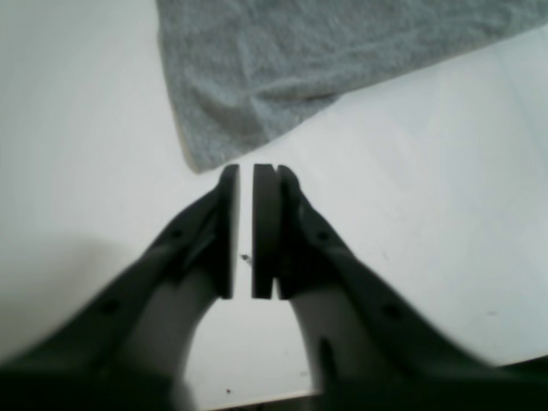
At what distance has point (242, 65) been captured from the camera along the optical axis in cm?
27.6

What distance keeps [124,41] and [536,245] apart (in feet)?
1.28

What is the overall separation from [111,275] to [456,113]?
0.987 ft

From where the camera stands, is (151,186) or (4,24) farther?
(4,24)

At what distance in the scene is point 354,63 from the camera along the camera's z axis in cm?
25.2

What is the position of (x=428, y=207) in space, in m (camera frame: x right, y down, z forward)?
(0.105, 0.002, 0.220)

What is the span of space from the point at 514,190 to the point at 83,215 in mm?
342

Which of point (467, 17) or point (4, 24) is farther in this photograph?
point (4, 24)

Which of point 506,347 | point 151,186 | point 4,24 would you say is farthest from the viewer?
point 4,24

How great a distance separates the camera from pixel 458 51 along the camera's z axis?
0.24 metres

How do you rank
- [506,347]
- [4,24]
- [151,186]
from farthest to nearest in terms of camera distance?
[4,24]
[151,186]
[506,347]

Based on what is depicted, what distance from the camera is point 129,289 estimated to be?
6.4 cm

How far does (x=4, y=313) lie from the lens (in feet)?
0.91

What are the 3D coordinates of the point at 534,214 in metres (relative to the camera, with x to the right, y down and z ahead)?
(0.164, 0.006, 0.207)

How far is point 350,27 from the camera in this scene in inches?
10.46

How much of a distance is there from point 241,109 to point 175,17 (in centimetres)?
13.7

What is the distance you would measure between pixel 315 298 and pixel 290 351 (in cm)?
15.3

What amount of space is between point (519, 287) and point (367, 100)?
0.16 meters

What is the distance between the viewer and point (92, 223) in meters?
0.28

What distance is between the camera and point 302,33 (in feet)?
0.90

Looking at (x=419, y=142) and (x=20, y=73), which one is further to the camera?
(x=20, y=73)

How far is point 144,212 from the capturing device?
265 mm

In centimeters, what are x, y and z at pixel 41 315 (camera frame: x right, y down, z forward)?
(-21.5, 10.2, 26.8)
